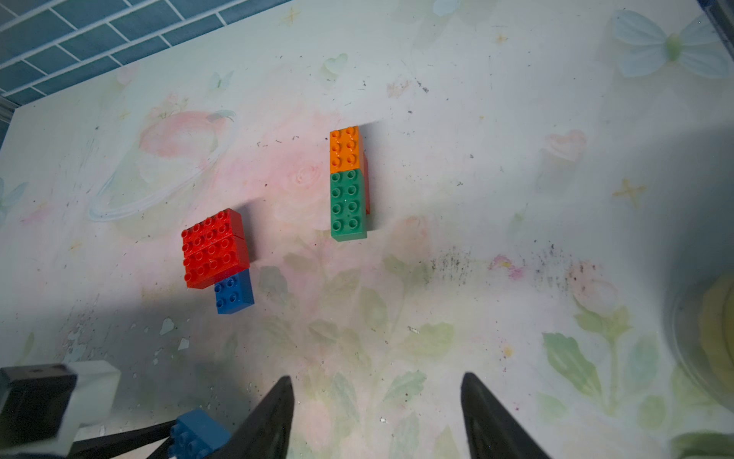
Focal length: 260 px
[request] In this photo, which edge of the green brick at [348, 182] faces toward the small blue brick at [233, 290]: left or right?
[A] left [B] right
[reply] [A] left
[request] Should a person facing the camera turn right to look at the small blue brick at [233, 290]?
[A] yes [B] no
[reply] [A] yes
